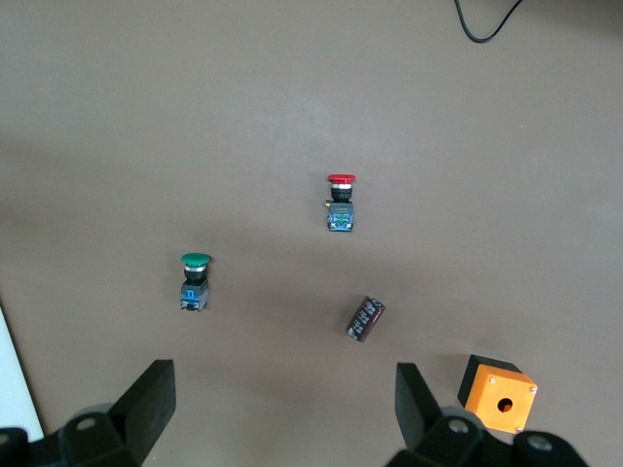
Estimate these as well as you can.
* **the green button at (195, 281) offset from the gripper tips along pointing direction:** 14.6 in.
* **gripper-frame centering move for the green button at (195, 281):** 6.1 in to the left; 2.0 in down.
